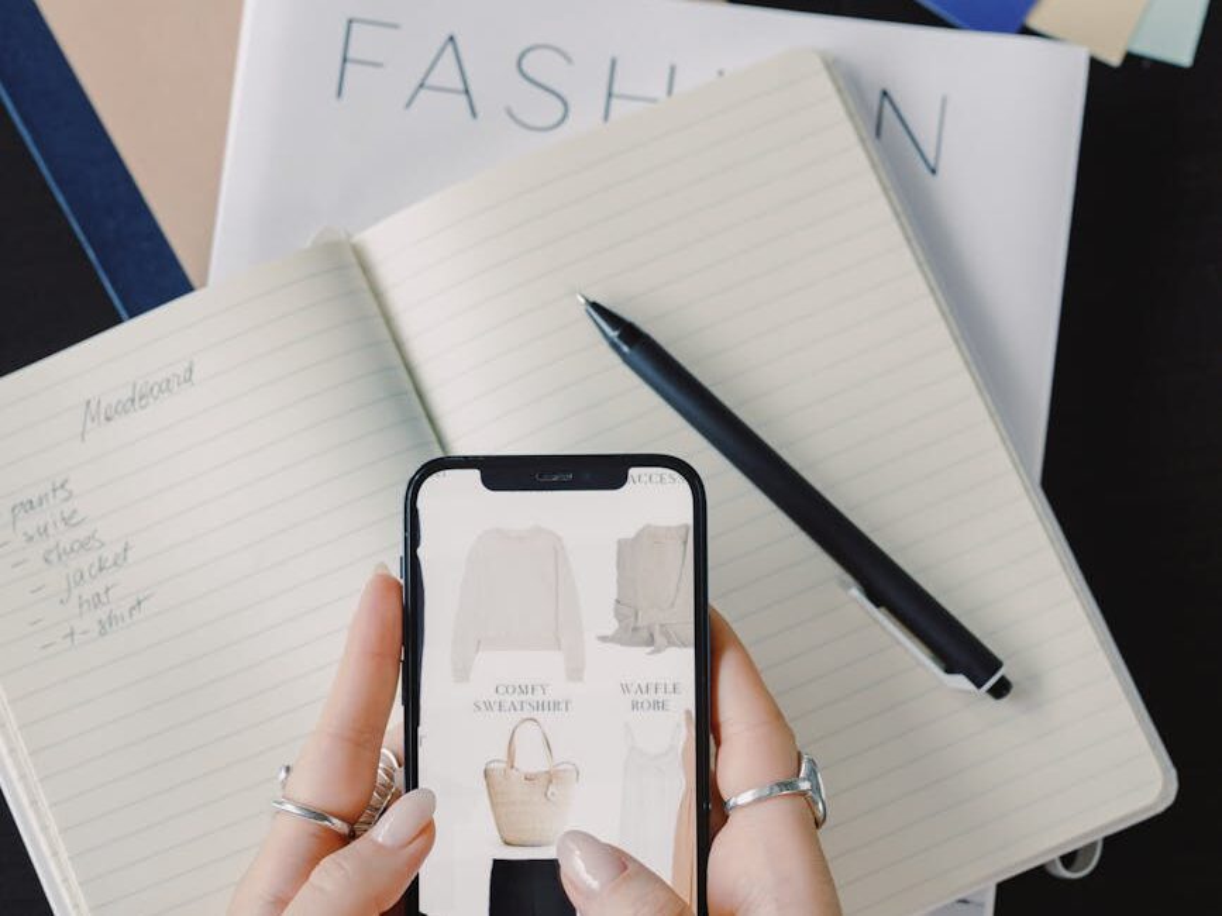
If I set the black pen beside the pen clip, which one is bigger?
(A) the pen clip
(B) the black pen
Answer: B
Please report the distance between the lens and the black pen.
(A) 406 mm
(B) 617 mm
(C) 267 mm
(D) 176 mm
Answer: A
